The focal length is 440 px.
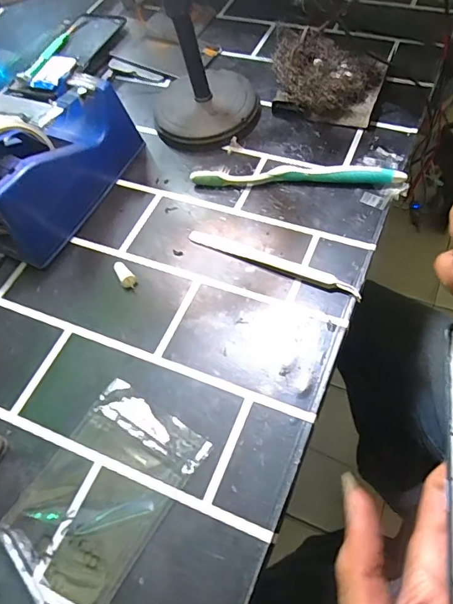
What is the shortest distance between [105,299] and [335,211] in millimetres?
200

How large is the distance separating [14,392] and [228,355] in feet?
0.504

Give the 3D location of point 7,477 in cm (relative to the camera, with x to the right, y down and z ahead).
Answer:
(-13.7, 11.0, 31.3)

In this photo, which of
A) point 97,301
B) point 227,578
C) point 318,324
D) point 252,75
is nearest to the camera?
point 227,578

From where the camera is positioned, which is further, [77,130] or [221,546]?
[77,130]

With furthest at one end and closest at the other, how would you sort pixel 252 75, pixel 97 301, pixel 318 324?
pixel 252 75, pixel 97 301, pixel 318 324

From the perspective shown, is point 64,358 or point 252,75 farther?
point 252,75

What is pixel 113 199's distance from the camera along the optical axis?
0.419m

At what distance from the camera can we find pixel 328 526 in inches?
37.97

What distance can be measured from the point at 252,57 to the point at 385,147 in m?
0.205

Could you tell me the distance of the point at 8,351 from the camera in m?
0.358

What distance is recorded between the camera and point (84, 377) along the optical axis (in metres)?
0.334

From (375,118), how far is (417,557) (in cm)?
35.5

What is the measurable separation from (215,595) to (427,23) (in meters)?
0.597

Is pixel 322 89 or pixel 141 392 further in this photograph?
pixel 322 89

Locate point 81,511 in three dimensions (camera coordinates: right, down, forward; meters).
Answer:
(-0.085, 0.126, 0.294)

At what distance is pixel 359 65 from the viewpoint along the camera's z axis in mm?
402

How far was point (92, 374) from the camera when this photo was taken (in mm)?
334

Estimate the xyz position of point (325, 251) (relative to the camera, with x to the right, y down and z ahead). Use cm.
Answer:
(8.0, -4.1, 34.4)

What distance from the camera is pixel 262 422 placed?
29.5 centimetres

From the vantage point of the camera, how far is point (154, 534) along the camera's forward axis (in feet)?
0.916

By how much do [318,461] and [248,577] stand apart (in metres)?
0.791

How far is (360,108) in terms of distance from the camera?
0.407 m
